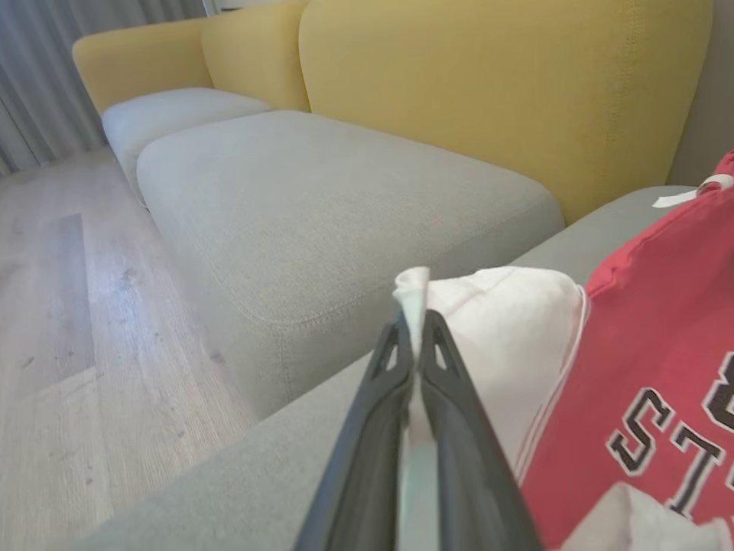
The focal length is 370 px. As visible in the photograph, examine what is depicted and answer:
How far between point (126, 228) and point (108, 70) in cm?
106.8

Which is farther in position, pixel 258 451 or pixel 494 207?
pixel 494 207

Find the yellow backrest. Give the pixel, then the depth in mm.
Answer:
[498,92], 688 mm

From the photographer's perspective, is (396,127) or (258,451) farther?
(396,127)

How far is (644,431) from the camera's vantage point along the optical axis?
19.2 centimetres

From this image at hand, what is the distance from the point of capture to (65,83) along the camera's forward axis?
8.594 ft

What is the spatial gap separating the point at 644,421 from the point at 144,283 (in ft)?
4.269

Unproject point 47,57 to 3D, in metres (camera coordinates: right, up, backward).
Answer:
(-1.997, 1.368, -2.523)

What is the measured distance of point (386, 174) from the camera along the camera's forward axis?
65.8 centimetres

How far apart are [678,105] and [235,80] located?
1860 mm

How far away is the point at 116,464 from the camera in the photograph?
69.3cm

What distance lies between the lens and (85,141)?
2.788 metres

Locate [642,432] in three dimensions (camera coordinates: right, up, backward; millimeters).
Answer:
(158, -91, -191)

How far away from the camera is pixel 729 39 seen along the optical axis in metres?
0.582

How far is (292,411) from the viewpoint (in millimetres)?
297

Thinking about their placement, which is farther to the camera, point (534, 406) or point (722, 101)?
point (722, 101)

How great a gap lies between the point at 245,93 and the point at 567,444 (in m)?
2.021

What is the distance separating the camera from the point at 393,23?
0.879 meters
